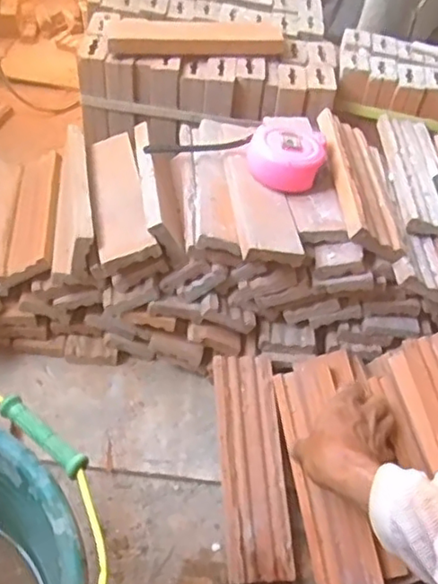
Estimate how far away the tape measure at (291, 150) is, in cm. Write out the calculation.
Endpoints: (246, 156), (326, 156)
True size ≈ 8.9 cm
Size in the image = 326 - 246 = 80 px
Focal length ≈ 630 px
Distance = focal length × true size / size in the image = 630 × 8.9 / 80 = 70.1 cm
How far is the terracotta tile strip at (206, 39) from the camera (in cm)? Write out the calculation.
Endpoints: (106, 36), (284, 40)
True size ≈ 23.9 cm
Size in the image = √((284 - 106)² + (40 - 36)²) = 178 px
Distance = focal length × true size / size in the image = 630 × 23.9 / 178 = 84.6 cm
